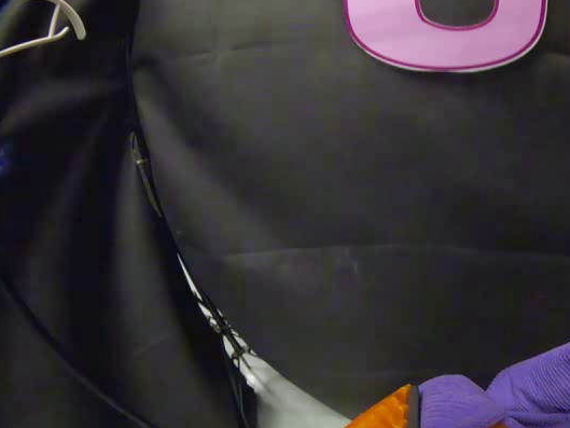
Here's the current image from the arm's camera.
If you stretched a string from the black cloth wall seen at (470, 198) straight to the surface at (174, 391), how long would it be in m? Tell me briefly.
0.589 m
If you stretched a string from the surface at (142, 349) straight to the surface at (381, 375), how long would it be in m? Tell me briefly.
0.443 m
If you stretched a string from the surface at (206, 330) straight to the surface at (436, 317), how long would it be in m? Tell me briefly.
0.418 m
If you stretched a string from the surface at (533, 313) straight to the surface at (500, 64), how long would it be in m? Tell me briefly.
0.454 m
